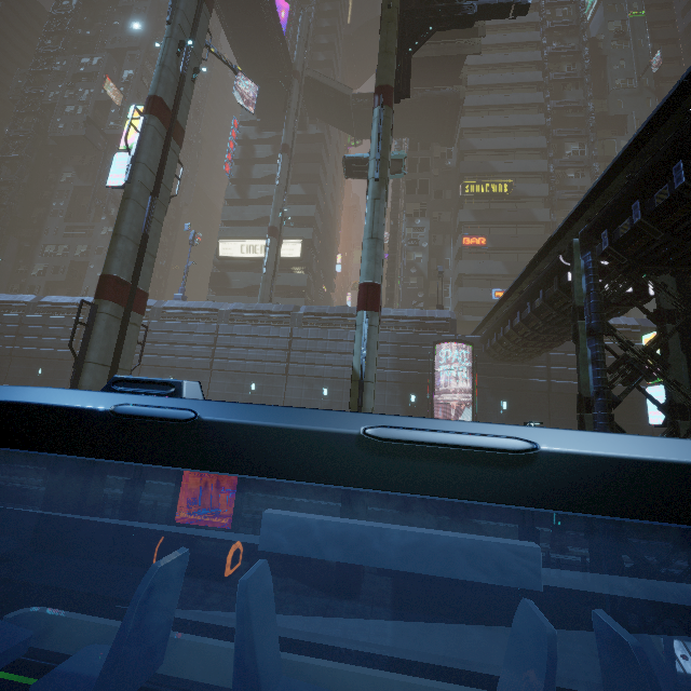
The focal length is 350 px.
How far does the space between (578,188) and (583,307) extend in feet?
122

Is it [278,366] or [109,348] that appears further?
[278,366]

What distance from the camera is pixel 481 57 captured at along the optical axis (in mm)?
41438

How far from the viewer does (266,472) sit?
128cm

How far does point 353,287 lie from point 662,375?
6044 cm

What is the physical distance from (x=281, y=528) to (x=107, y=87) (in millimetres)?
71203

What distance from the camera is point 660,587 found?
8.89 metres

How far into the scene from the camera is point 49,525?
39.3ft

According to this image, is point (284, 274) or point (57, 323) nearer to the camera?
point (57, 323)

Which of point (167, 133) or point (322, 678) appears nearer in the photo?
point (322, 678)

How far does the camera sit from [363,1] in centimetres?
5412

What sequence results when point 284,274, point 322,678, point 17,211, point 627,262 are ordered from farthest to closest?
point 17,211
point 284,274
point 627,262
point 322,678

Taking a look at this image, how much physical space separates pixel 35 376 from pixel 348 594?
104ft

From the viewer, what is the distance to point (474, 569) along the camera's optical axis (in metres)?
2.29

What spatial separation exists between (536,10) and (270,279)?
5217 cm

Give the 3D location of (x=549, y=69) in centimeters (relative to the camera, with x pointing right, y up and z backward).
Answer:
(2561, 3471, -4347)

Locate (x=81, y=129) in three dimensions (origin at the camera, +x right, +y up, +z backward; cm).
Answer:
(-3801, 3117, -4975)

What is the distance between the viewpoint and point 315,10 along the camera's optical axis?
1949 inches

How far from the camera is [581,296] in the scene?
1155 cm

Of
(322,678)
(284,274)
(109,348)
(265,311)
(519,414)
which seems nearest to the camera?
(322,678)

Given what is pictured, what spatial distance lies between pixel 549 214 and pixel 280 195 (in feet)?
89.9

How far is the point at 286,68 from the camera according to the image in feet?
121

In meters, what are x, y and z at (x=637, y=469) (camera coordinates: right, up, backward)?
(0.98, -0.41, -1.16)
